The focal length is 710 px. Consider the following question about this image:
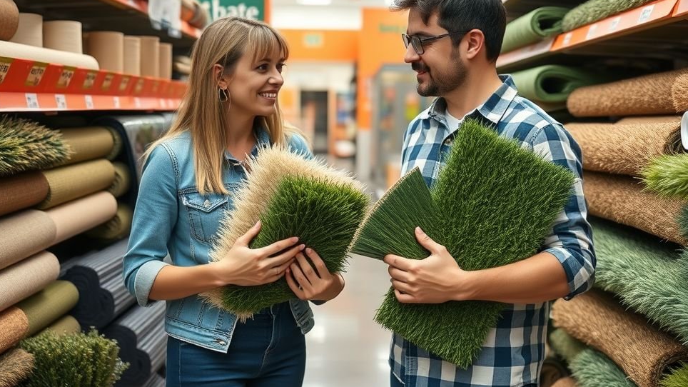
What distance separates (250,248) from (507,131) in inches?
23.6

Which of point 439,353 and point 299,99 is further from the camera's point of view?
point 299,99

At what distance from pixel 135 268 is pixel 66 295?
2.75ft

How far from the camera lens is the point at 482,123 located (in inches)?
61.5

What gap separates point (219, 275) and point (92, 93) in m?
1.34

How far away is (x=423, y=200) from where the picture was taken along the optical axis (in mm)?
1383

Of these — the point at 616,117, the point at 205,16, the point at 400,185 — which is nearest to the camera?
the point at 400,185

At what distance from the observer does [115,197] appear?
3022mm

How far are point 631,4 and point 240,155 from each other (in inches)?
44.6

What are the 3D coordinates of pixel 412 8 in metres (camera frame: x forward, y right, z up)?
(1.60, 0.16, 0.42)

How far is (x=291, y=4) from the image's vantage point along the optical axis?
20.6 m

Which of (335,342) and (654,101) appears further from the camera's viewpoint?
(335,342)

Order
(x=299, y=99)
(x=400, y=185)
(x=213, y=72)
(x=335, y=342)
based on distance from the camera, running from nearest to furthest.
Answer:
(x=400, y=185)
(x=213, y=72)
(x=335, y=342)
(x=299, y=99)

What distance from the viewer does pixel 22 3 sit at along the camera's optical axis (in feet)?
9.17

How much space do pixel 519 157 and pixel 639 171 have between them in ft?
1.90

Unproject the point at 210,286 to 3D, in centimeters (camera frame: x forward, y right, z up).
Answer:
(156, -29, -20)

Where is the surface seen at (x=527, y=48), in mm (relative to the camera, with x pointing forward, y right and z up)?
(2839, 746, 589)

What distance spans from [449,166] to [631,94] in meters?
0.92

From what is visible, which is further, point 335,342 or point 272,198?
point 335,342

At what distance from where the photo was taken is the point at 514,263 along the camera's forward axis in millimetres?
1378

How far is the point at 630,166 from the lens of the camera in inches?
72.1

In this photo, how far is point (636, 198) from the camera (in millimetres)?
1896

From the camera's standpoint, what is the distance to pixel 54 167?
234 cm
